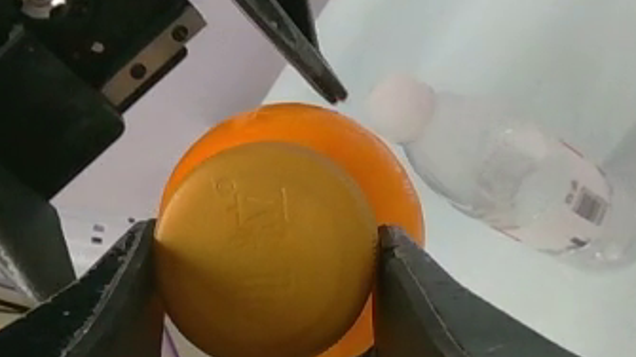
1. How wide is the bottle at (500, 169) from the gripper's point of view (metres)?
~0.060 metres
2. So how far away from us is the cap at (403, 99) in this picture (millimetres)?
~366 millimetres
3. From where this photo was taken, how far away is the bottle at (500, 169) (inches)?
~15.4 inches
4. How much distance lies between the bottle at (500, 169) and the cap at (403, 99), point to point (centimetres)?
~7.0 centimetres
